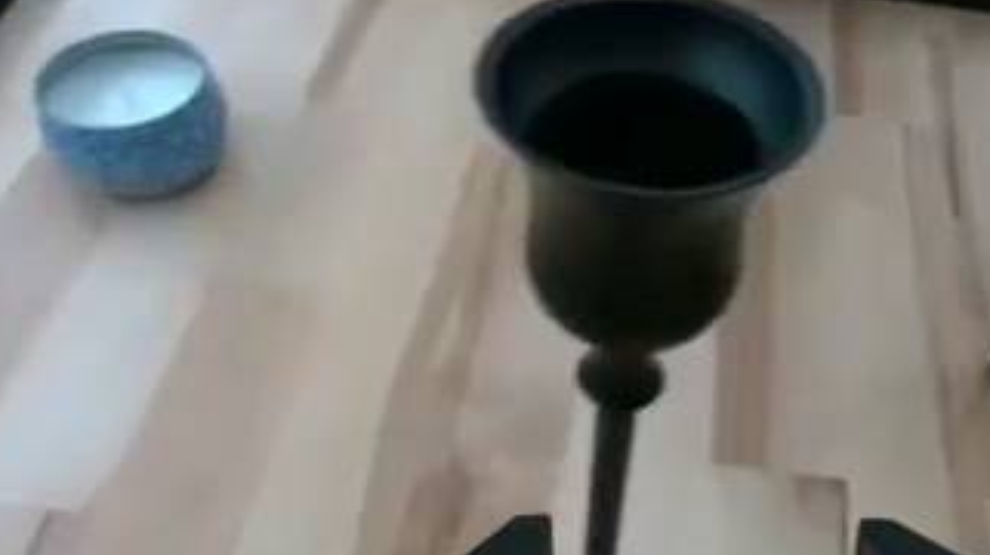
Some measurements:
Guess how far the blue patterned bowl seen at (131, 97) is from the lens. I'd estimate 35 cm.
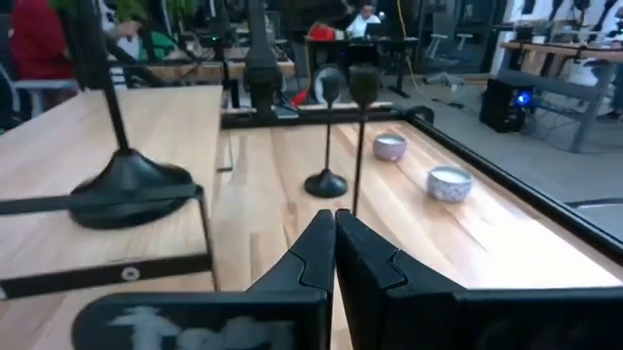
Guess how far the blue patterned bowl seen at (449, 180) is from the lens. I'd estimate 46 cm.
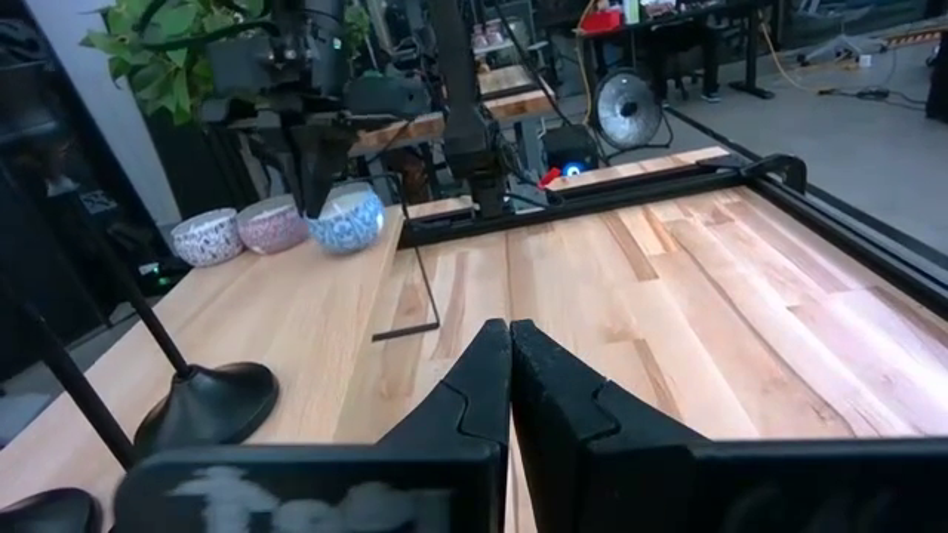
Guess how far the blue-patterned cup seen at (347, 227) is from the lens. I'd estimate 40 cm.
